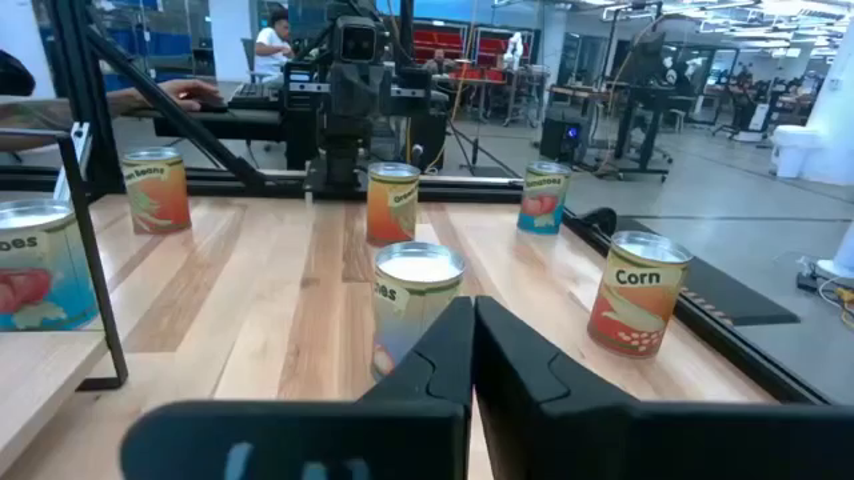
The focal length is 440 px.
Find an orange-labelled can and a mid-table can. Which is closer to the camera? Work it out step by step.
Orange-labelled can: pixel (152, 166), depth ≈ 51.6 cm
Mid-table can: pixel (547, 174), depth ≈ 63.2 cm
Comparison: 51.6 < 63.2
Answer: orange-labelled can
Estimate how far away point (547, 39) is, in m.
4.45
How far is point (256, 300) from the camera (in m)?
0.43
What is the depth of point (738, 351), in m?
0.40
